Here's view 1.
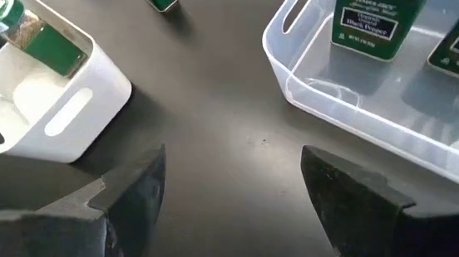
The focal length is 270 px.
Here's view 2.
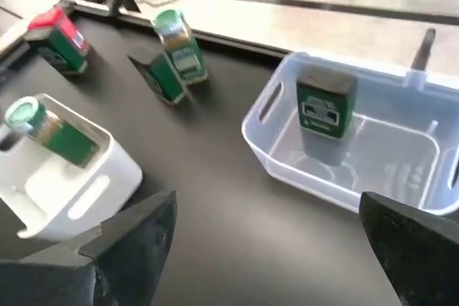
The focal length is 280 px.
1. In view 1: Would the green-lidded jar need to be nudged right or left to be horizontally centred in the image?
right
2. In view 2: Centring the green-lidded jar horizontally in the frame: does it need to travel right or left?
right
